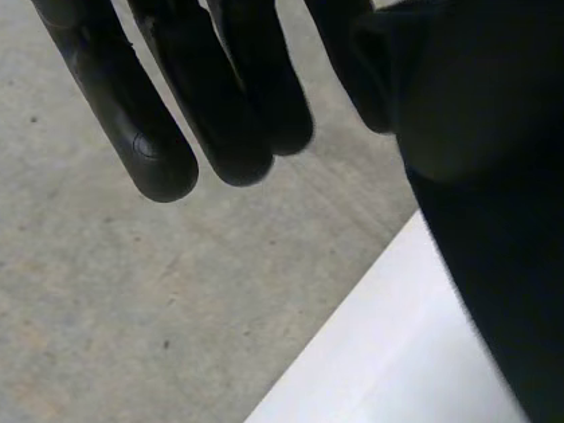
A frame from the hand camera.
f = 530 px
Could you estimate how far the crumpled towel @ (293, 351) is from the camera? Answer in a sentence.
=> I can't find the crumpled towel in this picture.
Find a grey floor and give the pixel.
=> (38, 309)
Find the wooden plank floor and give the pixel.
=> This photo doesn't show any wooden plank floor.
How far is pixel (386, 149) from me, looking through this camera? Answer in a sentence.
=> Measured from the camera, pixel (386, 149) is 531mm away.
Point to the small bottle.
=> I can't answer that: there isn't a small bottle in the photo.
